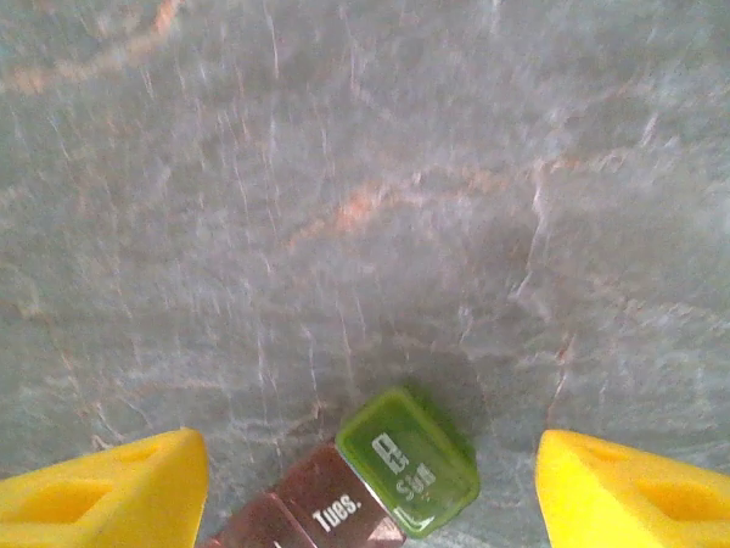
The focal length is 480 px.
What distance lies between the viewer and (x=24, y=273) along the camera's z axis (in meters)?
0.214

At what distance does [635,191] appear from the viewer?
0.471 ft

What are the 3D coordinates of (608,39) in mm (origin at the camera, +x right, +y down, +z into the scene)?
(75, -72, 145)

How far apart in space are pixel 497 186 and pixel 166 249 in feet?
0.428

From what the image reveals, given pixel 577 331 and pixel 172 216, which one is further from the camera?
pixel 172 216

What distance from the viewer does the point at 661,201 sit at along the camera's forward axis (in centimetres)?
14.2

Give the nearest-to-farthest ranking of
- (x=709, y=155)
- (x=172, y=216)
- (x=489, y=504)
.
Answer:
(x=709, y=155) < (x=489, y=504) < (x=172, y=216)

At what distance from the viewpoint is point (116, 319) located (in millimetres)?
201

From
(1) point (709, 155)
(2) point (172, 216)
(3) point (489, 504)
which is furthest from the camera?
(2) point (172, 216)

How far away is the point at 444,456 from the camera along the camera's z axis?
0.140 metres

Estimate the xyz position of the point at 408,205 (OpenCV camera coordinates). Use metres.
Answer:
(0.015, -0.024, 0.164)

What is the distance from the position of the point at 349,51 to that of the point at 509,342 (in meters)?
0.115

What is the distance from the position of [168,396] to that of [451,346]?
0.117 metres

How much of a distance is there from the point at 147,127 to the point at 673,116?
0.620ft

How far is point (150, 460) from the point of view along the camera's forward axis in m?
0.077

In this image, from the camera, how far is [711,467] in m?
0.140

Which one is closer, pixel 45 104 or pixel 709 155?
pixel 709 155

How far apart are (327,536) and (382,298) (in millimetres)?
79

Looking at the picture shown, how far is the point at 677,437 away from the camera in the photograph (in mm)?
142

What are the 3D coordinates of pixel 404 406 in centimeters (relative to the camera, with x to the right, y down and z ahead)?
(1.2, 4.0, 14.3)

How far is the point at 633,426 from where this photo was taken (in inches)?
5.73

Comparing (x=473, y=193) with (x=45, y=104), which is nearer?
(x=473, y=193)

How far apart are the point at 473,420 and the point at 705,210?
0.096m
